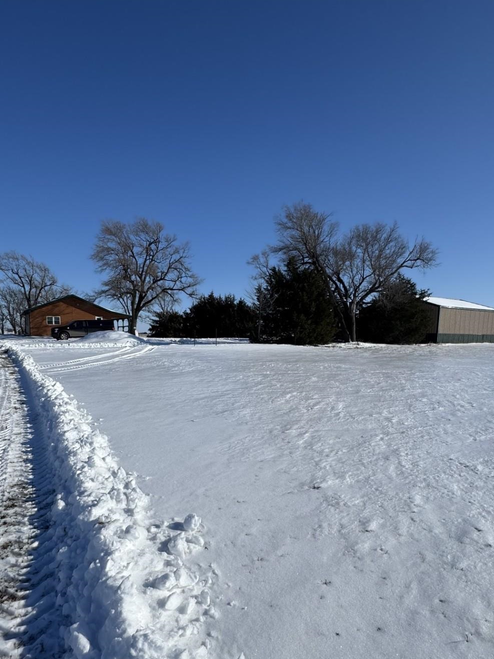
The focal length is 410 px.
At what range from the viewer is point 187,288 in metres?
44.9

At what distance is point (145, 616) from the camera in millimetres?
2182

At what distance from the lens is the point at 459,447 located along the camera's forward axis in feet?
18.4

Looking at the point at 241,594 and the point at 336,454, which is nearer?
the point at 241,594

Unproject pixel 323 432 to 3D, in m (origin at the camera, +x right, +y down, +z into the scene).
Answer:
(1.15, 1.62, 6.31)

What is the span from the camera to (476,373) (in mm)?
15221

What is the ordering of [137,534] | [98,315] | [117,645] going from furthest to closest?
[98,315] → [137,534] → [117,645]

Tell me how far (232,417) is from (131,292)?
125 ft

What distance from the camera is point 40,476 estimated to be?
4.30 m

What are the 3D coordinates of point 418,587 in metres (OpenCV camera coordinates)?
(1.16, 1.75, 2.70)

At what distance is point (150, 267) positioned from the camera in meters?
43.2

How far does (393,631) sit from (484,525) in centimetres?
167

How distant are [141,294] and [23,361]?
1144 inches

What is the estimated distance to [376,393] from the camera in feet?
32.9

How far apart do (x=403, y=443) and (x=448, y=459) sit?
70 cm

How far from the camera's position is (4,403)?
791 cm

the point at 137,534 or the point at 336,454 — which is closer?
the point at 137,534

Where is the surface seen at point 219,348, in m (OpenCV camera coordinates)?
(-1.77, 1.31, 25.56)

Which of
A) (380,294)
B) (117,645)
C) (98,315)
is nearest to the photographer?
(117,645)

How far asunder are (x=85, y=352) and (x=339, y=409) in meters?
16.8

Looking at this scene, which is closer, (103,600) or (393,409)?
(103,600)

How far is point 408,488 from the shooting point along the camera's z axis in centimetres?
420

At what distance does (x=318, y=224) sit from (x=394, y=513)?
35.2 meters
